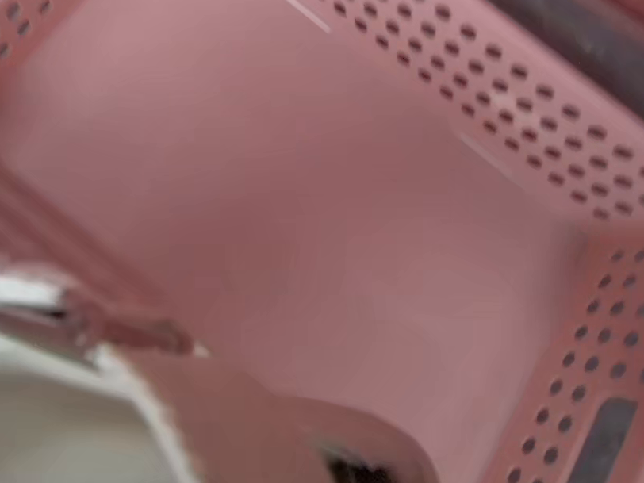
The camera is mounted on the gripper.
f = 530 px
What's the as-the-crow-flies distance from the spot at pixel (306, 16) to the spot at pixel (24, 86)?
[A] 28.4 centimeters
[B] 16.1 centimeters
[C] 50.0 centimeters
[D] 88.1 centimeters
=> B
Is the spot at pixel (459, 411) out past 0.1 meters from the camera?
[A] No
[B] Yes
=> B
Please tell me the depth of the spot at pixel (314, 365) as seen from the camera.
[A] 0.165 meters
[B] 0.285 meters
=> B
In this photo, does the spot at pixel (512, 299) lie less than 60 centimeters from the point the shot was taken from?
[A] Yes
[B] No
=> A
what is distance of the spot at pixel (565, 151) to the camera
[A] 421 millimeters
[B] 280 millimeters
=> B
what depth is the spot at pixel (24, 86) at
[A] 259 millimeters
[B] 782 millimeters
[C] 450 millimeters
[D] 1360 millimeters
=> A
